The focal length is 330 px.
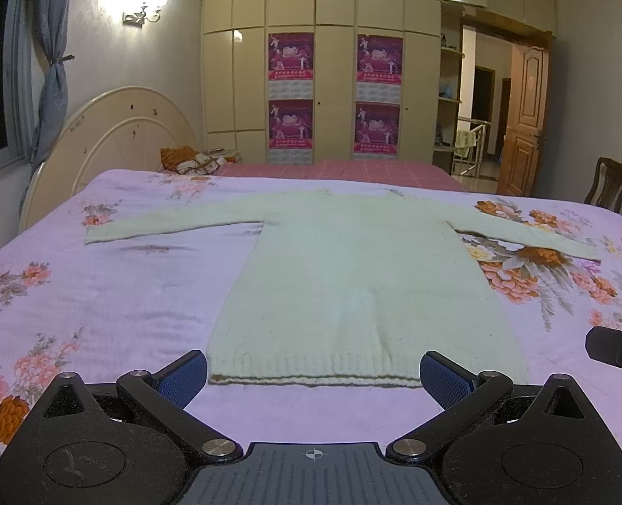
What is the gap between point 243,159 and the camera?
2.84 m

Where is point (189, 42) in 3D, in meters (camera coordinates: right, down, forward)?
(-0.965, -1.712, 2.107)

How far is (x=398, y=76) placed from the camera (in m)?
2.44

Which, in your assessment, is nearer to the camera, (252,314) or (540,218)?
(252,314)

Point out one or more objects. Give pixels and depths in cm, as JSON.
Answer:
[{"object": "bed", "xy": [96, 305], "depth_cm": 38.9}]

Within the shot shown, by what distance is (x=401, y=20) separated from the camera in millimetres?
2164

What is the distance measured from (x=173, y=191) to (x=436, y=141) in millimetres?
2846

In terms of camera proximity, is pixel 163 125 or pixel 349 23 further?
pixel 349 23

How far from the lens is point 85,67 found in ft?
3.61

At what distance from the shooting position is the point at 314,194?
2.459 feet

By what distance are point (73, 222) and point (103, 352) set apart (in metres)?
0.43

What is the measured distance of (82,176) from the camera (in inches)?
47.12

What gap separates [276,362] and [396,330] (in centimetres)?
14.4

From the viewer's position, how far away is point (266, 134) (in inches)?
107.37

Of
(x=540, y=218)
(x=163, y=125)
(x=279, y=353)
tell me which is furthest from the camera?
(x=163, y=125)

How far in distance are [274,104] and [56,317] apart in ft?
8.61

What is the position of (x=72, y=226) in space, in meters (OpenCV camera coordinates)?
(-0.520, -0.069, 0.575)

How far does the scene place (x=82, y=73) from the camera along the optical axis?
1.10 meters
